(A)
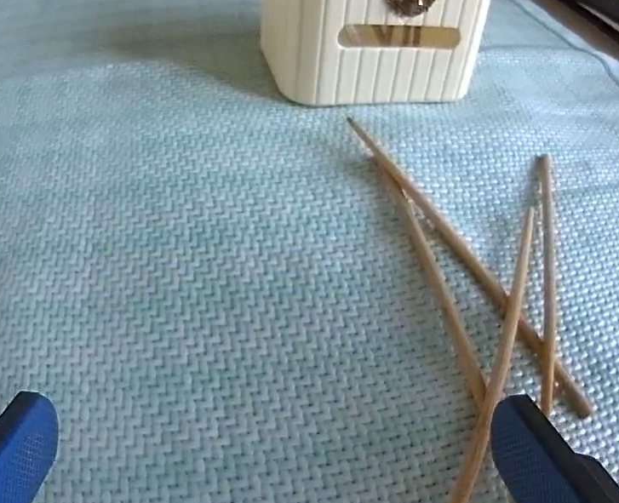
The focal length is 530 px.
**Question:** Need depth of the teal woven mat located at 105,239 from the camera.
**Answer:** About 27.8 cm

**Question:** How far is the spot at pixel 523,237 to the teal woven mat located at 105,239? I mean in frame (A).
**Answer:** About 24.4 cm

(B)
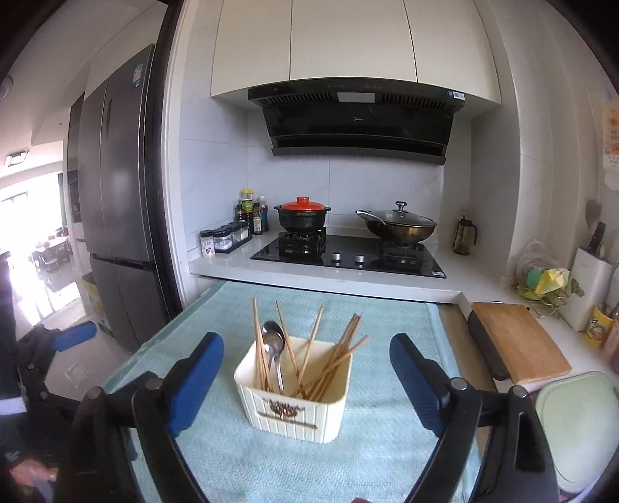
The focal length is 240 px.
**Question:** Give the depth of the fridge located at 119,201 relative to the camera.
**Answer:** About 84.6 cm

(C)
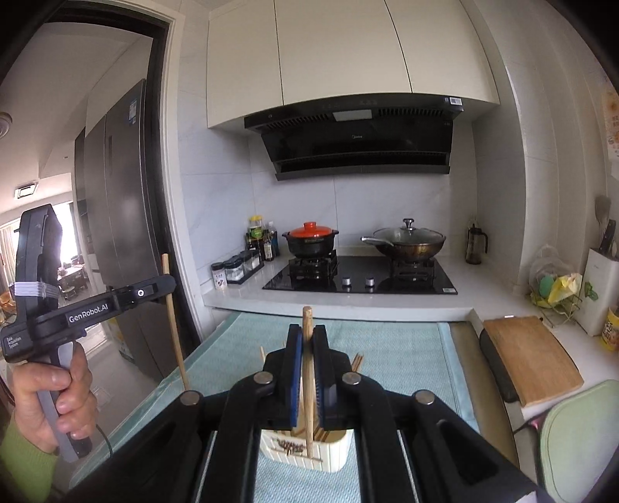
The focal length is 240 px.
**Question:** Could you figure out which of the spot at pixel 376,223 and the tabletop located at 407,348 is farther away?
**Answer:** The spot at pixel 376,223

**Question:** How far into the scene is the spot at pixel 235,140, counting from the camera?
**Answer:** About 112.4 cm

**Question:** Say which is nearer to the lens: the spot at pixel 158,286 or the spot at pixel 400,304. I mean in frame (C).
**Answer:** The spot at pixel 158,286

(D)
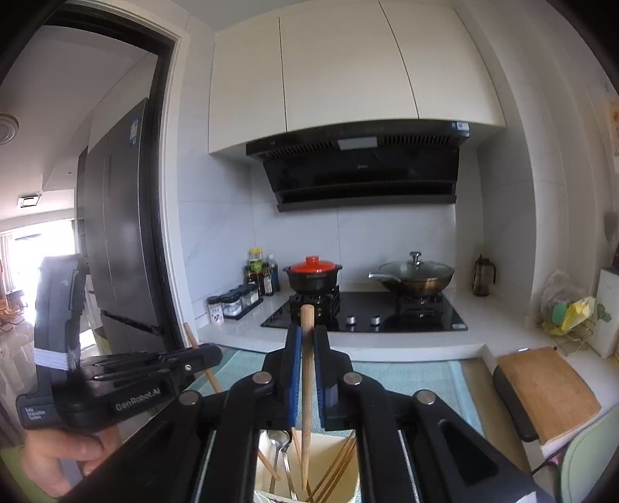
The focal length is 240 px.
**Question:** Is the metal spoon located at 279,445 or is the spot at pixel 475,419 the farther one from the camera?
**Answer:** The spot at pixel 475,419

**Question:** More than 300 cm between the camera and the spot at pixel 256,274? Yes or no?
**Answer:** No

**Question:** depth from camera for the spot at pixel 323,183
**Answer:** About 104.7 cm

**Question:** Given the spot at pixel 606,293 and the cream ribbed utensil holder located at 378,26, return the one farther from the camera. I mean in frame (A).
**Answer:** The cream ribbed utensil holder located at 378,26

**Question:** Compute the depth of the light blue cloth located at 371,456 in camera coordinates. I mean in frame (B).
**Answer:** About 28.6 cm

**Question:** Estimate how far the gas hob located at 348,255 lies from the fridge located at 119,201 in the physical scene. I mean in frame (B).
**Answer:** About 110.5 cm

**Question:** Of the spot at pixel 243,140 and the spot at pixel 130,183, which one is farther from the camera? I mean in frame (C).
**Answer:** The spot at pixel 243,140

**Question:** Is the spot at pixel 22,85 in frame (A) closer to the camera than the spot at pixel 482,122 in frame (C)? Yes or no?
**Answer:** Yes

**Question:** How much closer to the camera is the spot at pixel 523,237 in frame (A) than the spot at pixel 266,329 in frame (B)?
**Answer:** 9.3 cm

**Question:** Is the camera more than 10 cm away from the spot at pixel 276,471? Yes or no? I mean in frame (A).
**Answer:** Yes

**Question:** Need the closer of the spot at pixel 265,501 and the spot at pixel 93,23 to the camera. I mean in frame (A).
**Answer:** The spot at pixel 265,501

